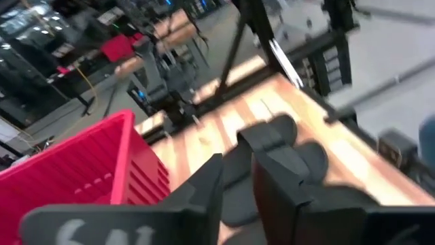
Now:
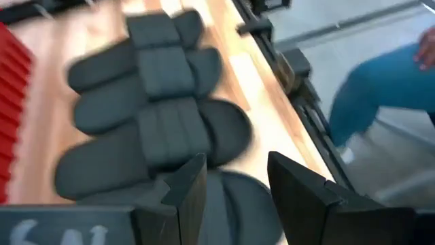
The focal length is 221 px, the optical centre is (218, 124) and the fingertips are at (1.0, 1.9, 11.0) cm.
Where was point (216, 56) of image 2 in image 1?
[320, 148]
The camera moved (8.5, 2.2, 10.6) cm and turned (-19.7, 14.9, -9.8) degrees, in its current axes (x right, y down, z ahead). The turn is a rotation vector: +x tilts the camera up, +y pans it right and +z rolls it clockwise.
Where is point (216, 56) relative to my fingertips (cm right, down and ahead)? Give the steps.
Same point in image 1: (320, 148)
Lens distortion: small
Without the rotation = (320, 148) rotated by (19.7, -14.9, 9.8) degrees = (258, 83)
Parallax in x = 258 − 216 = 42 px
Pixels from centre = 258 − 218 = 40 px
Depth = (focal length × move right − pixels from centre × move ahead) / parallax = (221 × 8.5 − 40 × 10.6) / 42 = (1878.5 − 424) / 42 = 1454.5 / 42 = 34.6 cm
Right of the camera = (x − centre x) × depth / focal length = (216 − 218) × 34.6 / 221 = -0.3 cm
Down from the camera = (y − centre y) × depth / focal length = (56 − 124) × 34.6 / 221 = -10.6 cm
From the fingertips = (right, down, depth) − fingertips = (-0.3, -10.6, 34.6) − (1.0, 1.9, 11.0) = (-1.3, -12.5, 23.6) cm
Between the fingers? no
